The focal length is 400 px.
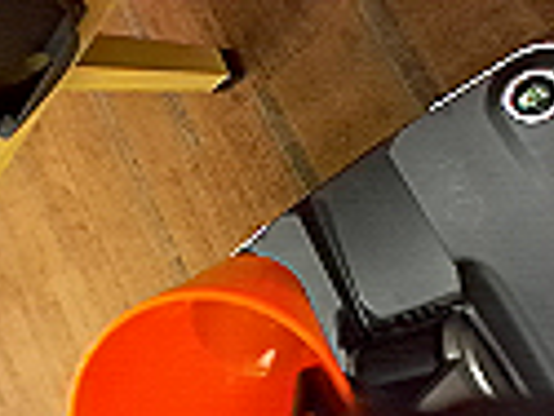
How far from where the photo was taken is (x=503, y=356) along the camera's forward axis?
1.518 ft

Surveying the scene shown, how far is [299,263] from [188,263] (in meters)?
0.749

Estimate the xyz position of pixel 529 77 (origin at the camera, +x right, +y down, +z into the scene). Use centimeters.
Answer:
(27.0, -14.1, 43.7)

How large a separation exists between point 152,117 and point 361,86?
706mm

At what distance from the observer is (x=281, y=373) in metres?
0.172

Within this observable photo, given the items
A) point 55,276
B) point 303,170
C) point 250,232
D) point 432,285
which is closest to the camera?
point 432,285

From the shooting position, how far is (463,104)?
0.493 metres

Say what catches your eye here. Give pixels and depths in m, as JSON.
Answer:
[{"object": "orange bowl", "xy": [206, 356], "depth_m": 0.167}]

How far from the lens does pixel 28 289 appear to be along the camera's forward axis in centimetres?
231.8

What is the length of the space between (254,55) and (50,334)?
213.5 centimetres

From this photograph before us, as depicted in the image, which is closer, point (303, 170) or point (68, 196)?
point (303, 170)

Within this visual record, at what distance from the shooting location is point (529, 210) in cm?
46.4

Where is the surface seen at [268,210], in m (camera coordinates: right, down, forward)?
(-0.024, 0.006, 1.070)

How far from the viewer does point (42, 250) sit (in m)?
2.057

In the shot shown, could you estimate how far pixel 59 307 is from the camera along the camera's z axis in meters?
2.113

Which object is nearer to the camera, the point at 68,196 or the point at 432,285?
the point at 432,285

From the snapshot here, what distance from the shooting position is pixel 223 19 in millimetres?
1001

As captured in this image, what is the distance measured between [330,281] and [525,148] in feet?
1.083
